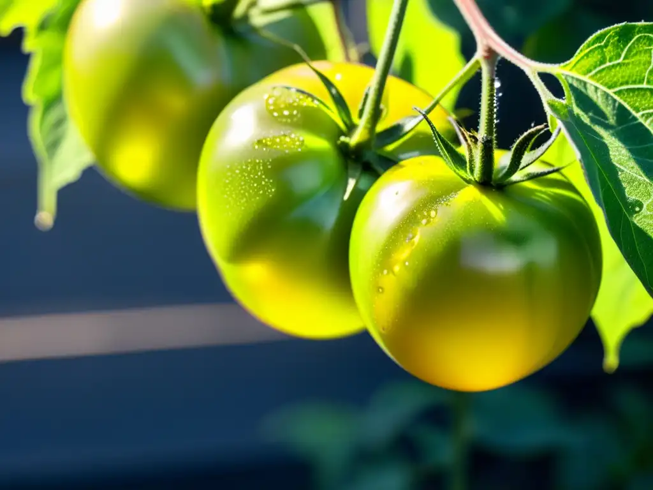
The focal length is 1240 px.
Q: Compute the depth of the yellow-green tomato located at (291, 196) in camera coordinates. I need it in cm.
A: It's 31.5 cm away.
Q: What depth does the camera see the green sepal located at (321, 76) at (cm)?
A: I'd say 31.3 cm.
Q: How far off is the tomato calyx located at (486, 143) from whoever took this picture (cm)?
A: Roughly 27.8 cm.
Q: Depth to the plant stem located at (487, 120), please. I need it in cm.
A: About 27.8 cm.
